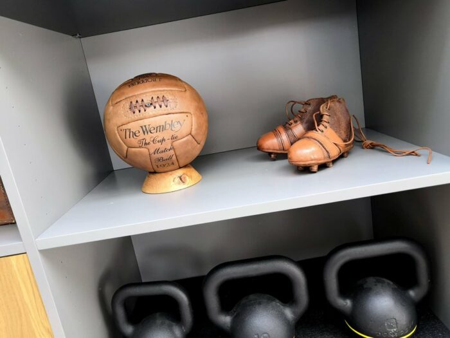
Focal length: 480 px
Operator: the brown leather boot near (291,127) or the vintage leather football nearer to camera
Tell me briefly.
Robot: the vintage leather football
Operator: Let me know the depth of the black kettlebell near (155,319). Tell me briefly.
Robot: Close to 97.9 cm.
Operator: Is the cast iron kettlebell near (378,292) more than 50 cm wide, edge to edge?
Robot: no
